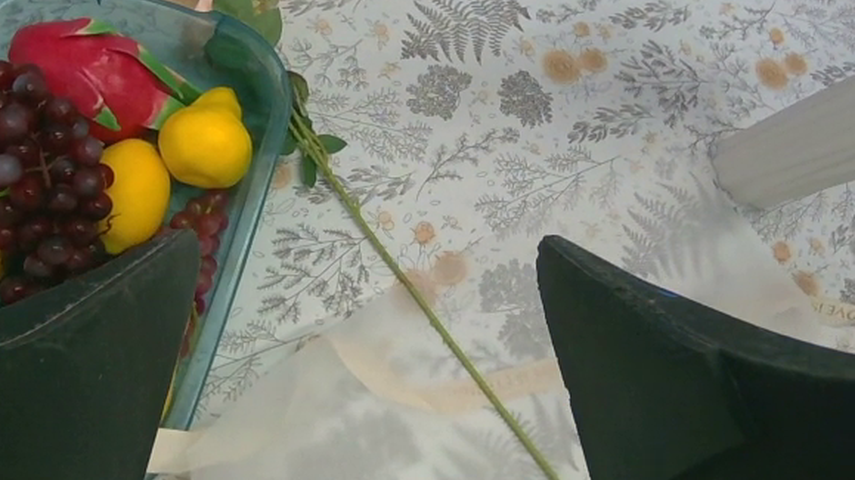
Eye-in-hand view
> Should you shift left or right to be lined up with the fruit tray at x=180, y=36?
left
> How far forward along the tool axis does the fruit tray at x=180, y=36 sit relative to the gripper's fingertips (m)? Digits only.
0.309
